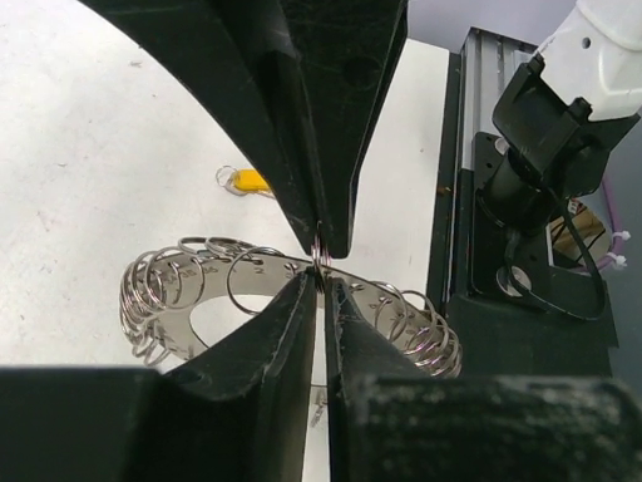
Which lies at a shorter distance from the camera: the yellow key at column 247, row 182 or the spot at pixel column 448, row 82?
the yellow key at column 247, row 182
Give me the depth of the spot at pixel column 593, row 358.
0.378 m
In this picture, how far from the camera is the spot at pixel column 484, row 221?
0.430 m
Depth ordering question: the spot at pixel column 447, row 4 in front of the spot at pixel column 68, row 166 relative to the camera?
nope
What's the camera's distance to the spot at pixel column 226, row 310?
0.355 m
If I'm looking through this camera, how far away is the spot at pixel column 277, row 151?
0.122 m
